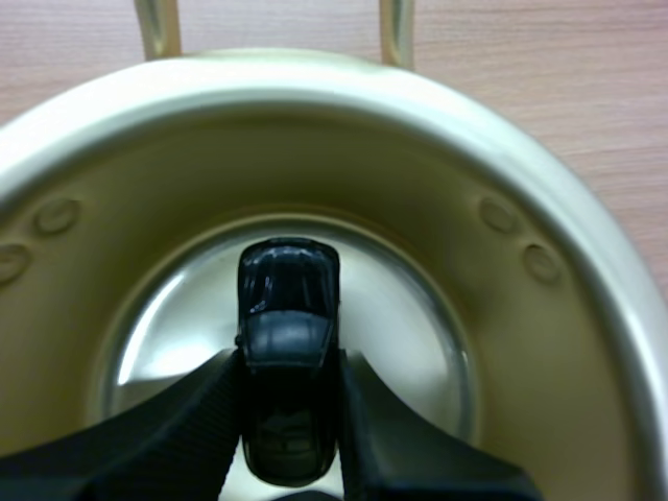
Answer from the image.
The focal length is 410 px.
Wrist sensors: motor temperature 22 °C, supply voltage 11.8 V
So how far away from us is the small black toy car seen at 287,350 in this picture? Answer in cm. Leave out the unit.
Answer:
10
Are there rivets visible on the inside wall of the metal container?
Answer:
Yes, round rivets can be seen on its inside wall.
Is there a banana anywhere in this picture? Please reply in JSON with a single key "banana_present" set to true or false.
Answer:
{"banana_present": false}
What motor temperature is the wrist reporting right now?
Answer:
The wrist reports a motor temperature of 22 °C.
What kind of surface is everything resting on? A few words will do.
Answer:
A light wood-grain surface
